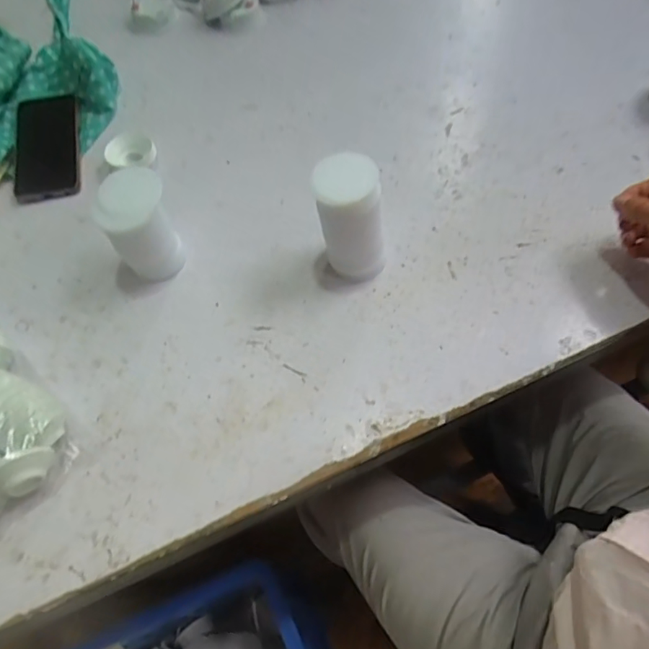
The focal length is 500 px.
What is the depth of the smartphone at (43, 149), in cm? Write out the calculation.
Edge pixels: (47, 97), (47, 200)
Real size parallel to the image plane: about 12.7 cm
Size in pixels = 200 - 97 = 103 px
Depth = focal length * real size / size in pixels = 500 * 12.7 / 103 = 61.7 cm
